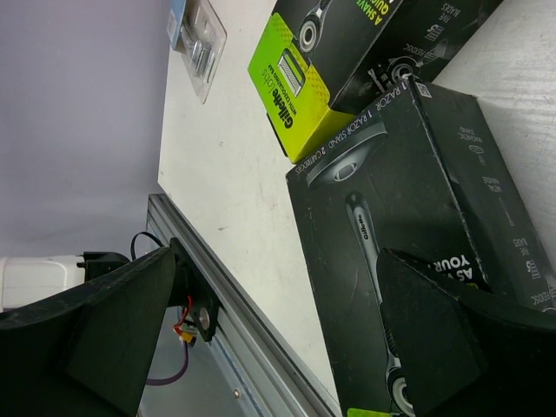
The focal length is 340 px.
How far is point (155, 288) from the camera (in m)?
0.126
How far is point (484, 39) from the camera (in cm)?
16.4
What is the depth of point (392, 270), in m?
0.128
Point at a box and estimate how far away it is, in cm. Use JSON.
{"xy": [412, 180], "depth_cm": 13.7}
